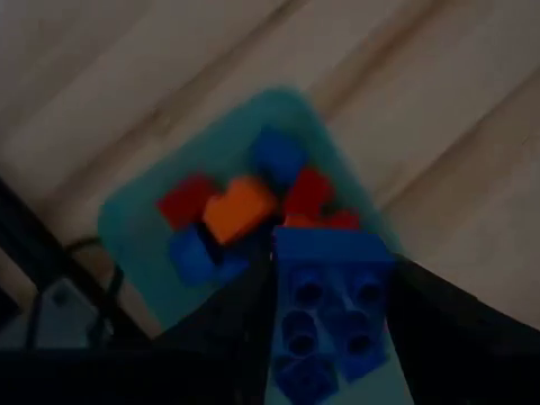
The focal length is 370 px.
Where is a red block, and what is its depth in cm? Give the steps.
Pixel: (181, 204)
Edges: (167, 220), (213, 182)
Size in the image = sqrt((213 - 167)**2 + (220 - 182)**2) = 60 px
Real size ~ 3.6 cm
Distance from the camera = focal length * real size / size in the image = 370 * 3.6 / 60 = 22.2 cm
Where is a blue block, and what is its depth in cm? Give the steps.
Pixel: (279, 155)
Edges: (255, 141), (299, 170)
Size in the image = sqrt((299 - 255)**2 + (170 - 141)**2) = 53 px
Real size ~ 3.1 cm
Distance from the camera = focal length * real size / size in the image = 370 * 3.1 / 53 = 21.6 cm
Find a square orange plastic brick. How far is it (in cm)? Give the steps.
Pixel: (236, 209)
Edges: (225, 193), (253, 228)
Size in the image = sqrt((253 - 225)**2 + (228 - 193)**2) = 45 px
Real size ~ 2.5 cm
Distance from the camera = focal length * real size / size in the image = 370 * 2.5 / 45 = 20.6 cm
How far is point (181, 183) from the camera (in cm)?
21.8
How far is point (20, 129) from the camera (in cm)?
25.1
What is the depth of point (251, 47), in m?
0.24
